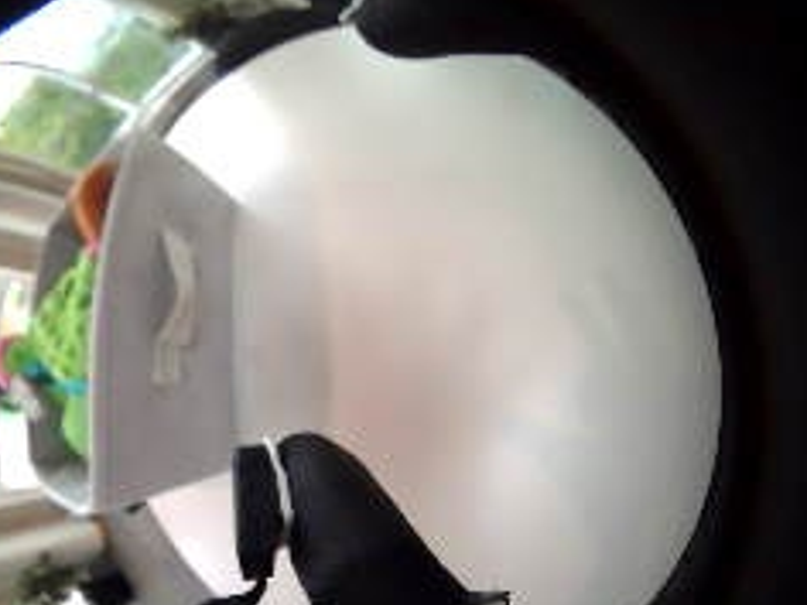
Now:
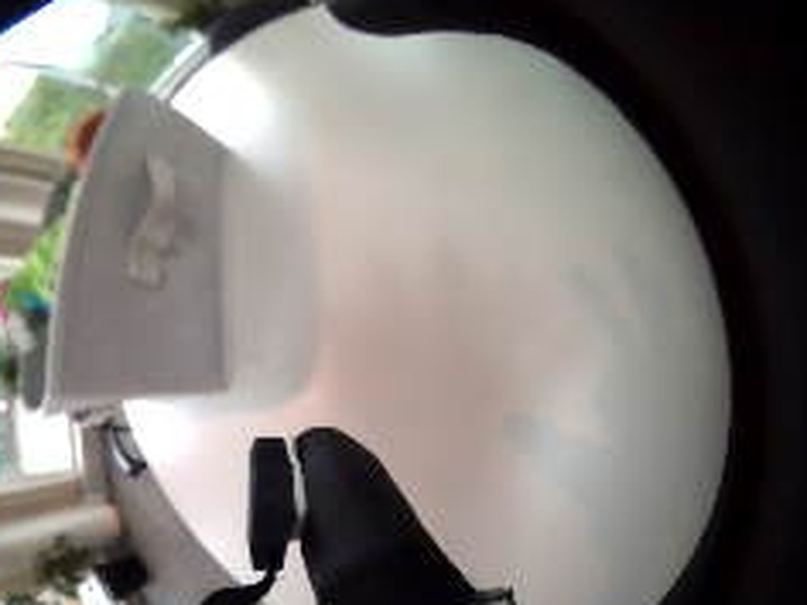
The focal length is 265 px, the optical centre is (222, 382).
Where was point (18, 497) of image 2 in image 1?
[2, 512]
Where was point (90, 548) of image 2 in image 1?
[75, 565]
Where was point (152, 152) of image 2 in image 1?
[168, 230]
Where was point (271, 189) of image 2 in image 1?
[290, 273]
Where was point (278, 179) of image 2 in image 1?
[297, 262]
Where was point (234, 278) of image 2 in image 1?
[248, 361]
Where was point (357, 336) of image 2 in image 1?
[364, 441]
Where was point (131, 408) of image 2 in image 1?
hidden
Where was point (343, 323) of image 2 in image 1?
[353, 427]
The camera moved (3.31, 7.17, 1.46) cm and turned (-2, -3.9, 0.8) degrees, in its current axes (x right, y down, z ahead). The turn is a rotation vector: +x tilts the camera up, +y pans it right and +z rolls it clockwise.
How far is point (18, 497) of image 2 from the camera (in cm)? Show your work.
Same point in image 1: (2, 512)
Lens distortion: too large to triangulate
Depth by eye ≈ 195.0 cm
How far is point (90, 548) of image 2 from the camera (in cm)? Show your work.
Same point in image 1: (75, 565)
Lens distortion: too large to triangulate
Depth by eye ≈ 201.5 cm
